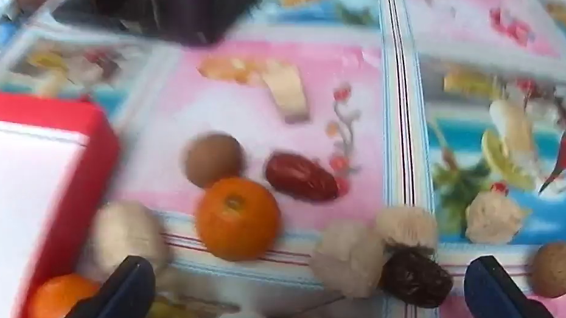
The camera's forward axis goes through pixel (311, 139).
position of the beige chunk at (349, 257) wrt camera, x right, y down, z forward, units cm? 1.3, 3.5, 11.8
